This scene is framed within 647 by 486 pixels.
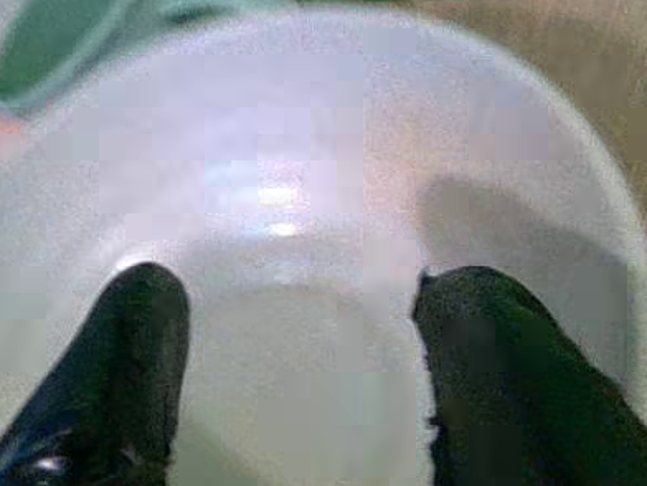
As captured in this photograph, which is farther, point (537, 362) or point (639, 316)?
point (639, 316)

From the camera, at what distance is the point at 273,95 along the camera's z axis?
16.6cm

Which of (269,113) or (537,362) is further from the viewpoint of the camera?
(269,113)

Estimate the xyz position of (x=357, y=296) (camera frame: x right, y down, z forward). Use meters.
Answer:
(0.009, 0.014, 0.177)

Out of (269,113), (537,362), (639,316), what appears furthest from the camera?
(269,113)

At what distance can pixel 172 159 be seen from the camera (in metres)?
0.179

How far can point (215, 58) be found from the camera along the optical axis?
0.526 ft

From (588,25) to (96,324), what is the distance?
166 millimetres

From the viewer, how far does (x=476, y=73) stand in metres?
0.132

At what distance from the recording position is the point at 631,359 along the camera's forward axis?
111mm

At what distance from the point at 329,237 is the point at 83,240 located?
0.227 feet

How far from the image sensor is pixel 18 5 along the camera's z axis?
241 mm

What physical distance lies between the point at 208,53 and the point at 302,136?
32 millimetres

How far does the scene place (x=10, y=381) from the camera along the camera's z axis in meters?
0.178

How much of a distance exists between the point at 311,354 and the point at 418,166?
57 mm

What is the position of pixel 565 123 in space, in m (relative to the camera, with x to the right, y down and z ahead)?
(0.041, -0.021, 0.118)

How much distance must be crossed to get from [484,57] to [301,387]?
0.094m

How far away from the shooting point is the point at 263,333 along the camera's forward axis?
190 millimetres

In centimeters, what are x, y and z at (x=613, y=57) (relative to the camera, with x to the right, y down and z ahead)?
(7.7, -5.0, 18.5)

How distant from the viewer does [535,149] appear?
0.424 ft

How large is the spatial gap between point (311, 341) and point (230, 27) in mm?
83

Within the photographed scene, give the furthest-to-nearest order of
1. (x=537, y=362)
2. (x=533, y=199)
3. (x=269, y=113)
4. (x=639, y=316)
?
(x=269, y=113), (x=533, y=199), (x=639, y=316), (x=537, y=362)

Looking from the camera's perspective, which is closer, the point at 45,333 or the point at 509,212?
the point at 509,212
